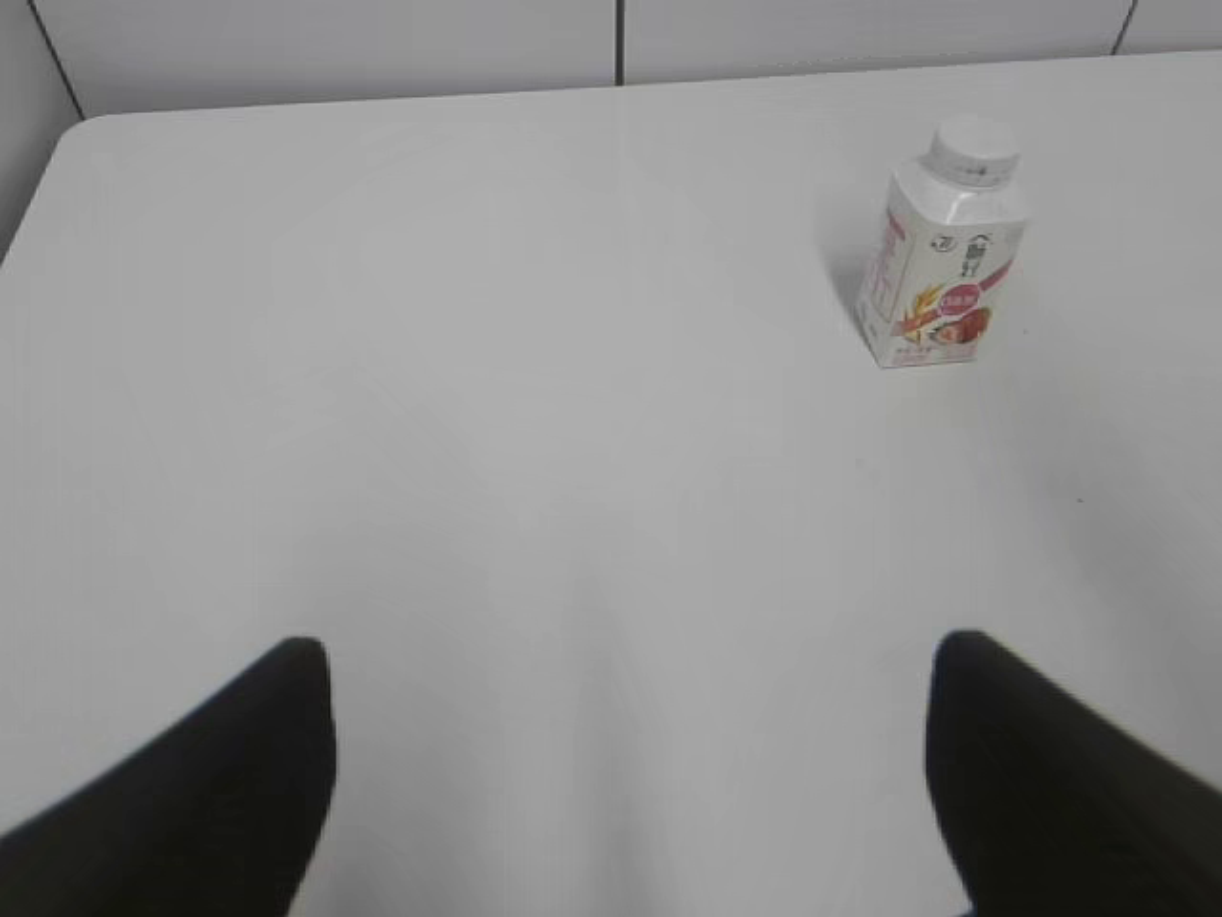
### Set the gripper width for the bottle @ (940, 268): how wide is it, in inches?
Around 2.3 in.

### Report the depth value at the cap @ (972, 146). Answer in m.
Around 0.405 m.

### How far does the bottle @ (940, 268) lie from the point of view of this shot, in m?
Around 0.429 m.

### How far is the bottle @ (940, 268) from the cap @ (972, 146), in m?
Around 0.054 m.

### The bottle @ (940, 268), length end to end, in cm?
Around 11.9 cm.

